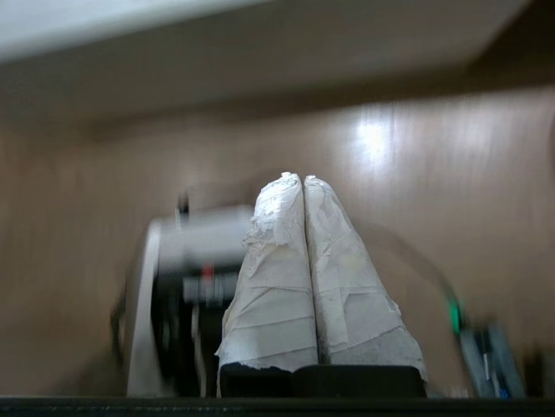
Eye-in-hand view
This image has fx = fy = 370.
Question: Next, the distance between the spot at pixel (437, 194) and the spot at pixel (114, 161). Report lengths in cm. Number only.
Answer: 91.5

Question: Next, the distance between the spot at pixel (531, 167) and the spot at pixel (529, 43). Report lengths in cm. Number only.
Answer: 28.2

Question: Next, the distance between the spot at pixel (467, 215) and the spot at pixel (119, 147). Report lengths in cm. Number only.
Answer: 97.8

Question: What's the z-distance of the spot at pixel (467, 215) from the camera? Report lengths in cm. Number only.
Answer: 90.7

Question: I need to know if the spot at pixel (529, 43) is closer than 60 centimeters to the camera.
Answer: no

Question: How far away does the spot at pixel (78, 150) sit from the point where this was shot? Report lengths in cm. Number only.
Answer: 114.2

